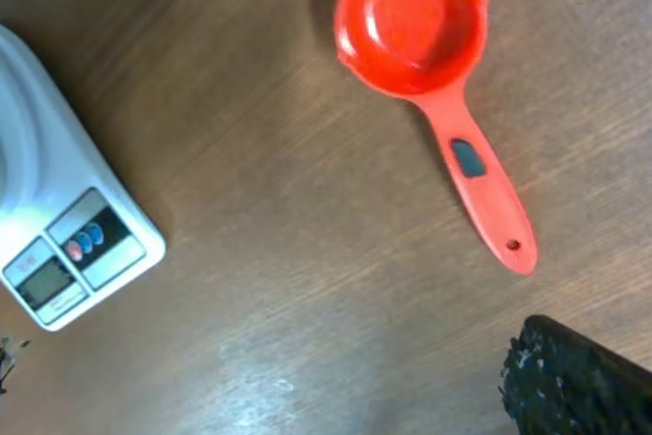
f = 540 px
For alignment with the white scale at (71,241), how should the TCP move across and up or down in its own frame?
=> 13.1 cm to the left, 14.1 cm down.
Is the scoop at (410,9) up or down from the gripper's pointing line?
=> Up.
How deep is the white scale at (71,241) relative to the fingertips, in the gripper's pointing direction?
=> 23.0 cm.
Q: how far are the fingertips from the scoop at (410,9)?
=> 18.2 cm.
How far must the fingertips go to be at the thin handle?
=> 17.8 cm.
